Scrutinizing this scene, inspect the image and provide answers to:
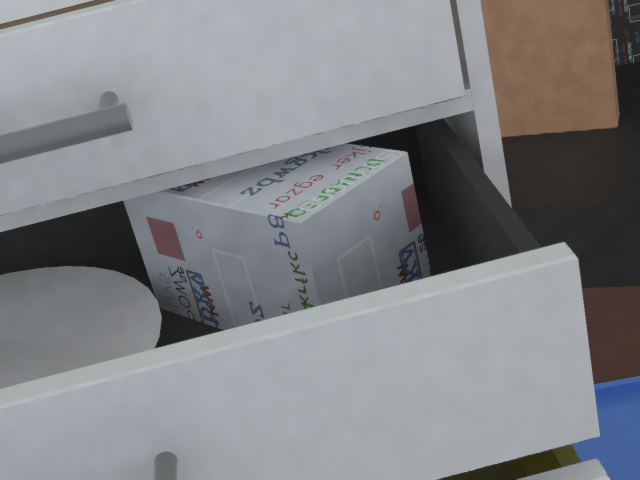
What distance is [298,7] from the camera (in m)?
0.42

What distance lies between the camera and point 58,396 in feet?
1.07

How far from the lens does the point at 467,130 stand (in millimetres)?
488

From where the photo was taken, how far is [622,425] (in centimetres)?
64.6

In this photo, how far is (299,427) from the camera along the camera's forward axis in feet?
1.13

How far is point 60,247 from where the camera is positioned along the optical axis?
21.77 inches

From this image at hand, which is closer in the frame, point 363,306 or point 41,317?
point 363,306

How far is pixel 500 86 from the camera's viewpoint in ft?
10.08

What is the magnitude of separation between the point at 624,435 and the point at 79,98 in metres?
0.40

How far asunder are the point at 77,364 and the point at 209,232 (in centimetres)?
9.4

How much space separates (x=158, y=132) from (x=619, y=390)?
0.39m

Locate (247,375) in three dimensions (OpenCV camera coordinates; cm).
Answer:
(-2.4, 4.4, 33.3)

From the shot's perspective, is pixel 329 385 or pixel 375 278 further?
pixel 375 278

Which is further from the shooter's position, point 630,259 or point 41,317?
point 630,259

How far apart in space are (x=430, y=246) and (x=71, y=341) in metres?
0.18

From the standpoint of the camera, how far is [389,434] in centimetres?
35.0

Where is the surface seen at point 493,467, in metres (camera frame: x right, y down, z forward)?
(0.084, 0.110, 0.491)
